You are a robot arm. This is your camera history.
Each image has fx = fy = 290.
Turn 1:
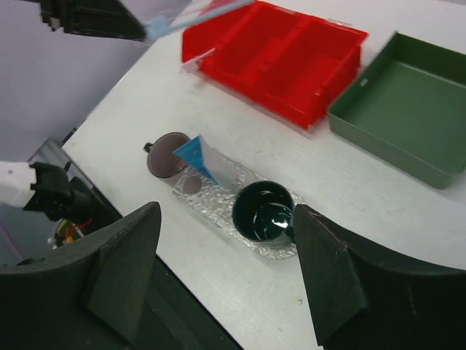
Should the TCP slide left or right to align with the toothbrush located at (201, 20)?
Left
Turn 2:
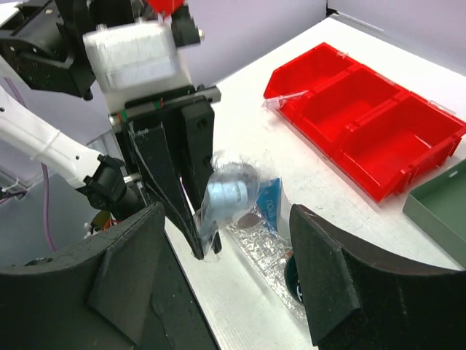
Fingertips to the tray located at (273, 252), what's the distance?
14.5 in
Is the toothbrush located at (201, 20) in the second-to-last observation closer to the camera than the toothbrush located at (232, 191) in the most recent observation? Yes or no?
No
